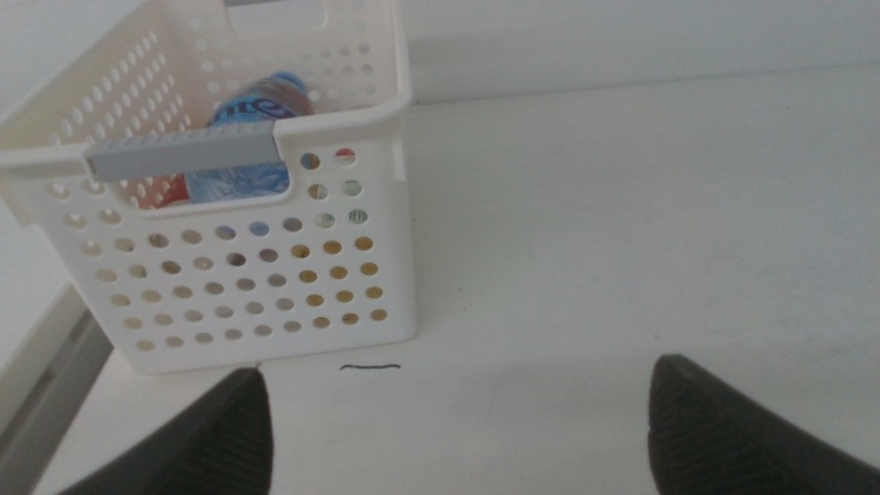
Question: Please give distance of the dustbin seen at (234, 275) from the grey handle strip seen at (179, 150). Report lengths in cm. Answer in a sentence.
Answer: The 3D distance between the dustbin and the grey handle strip comes to 7.7 centimetres.

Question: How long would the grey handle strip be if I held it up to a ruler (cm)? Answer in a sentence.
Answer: Based on the photo, the length of the grey handle strip is estimated at 7.6 centimetres.

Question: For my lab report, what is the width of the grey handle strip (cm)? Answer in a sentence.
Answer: To fit around the grey handle strip, the fingers should spread 1.6 centimetres.

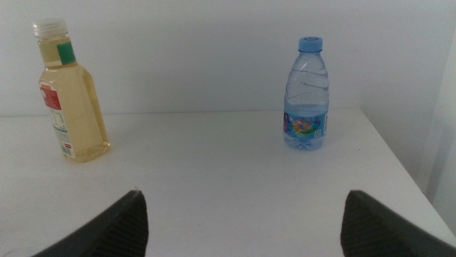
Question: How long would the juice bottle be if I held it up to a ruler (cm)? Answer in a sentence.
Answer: Based on the photo, the length of the juice bottle is estimated at 20.7 centimetres.

